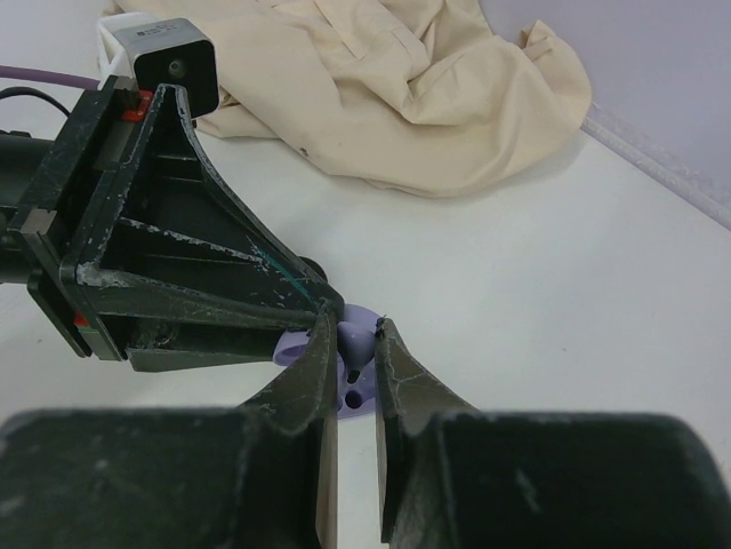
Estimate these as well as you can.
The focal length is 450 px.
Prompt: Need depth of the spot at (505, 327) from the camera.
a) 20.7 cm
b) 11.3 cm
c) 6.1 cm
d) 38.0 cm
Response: d

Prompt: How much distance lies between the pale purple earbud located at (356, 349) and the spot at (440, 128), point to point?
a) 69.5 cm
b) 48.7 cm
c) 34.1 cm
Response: c

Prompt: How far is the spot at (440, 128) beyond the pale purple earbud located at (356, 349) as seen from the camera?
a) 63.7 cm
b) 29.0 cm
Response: b

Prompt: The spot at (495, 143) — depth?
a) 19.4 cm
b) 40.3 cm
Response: b

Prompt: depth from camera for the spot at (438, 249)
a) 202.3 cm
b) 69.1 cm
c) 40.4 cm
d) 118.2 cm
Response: c

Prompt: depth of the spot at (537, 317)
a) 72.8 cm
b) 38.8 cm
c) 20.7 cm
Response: b

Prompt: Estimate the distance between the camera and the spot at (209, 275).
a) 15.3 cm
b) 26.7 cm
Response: a

